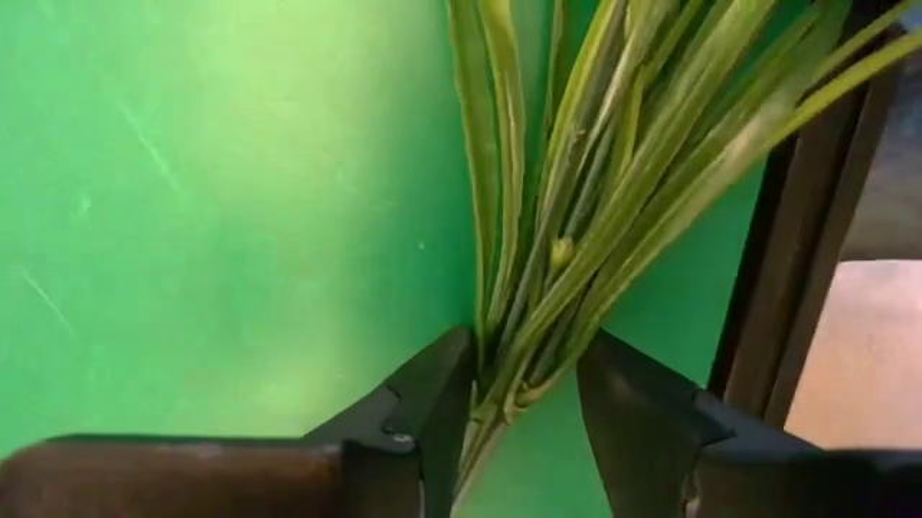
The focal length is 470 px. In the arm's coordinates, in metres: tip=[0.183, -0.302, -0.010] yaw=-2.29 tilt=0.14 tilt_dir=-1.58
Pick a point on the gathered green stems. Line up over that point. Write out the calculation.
Gathered green stems: at (578, 216)
Where the gripper would land: (508, 344)
Error right in the picture ≈ 0.015 m
Error up in the picture ≈ 0.030 m
Picture right, in the arm's axes = (cos(yaw), sin(yaw)) = (cos(-2.29), sin(-2.29)) = (-0.659, -0.752)
Picture up, in the arm's axes = (-sin(yaw), cos(yaw)) = (0.752, -0.659)
Move = error right × picture right + error up × picture up = 0.015 × (-0.659, -0.752) + 0.030 × (0.752, -0.659) = (0.013, -0.031) m
Goal = tip + move = (0.183, -0.302) + (0.013, -0.031) = (0.196, -0.333) m
Distance to move = √(0.013² + (-0.031)²) = 0.034 m
Already lined up (within 0.02 m)? 0.034 ≥ 0.02, so no
